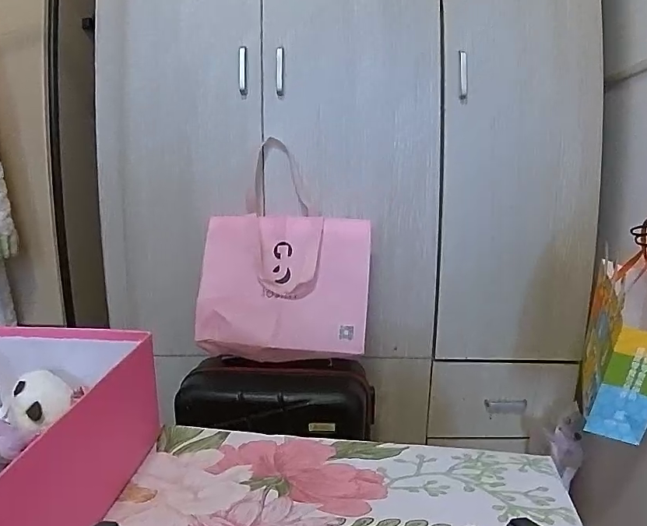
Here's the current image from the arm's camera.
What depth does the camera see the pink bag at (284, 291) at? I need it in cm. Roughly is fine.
The pink bag at (284, 291) sits about 106cm away.

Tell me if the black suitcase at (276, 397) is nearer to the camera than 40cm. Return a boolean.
false

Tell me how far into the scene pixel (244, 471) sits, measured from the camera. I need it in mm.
It's about 492mm away.

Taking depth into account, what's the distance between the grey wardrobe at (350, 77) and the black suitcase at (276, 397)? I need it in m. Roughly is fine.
That's roughly 0.63m.

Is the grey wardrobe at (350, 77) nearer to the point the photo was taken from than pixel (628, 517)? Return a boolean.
false

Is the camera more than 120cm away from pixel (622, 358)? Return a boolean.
false

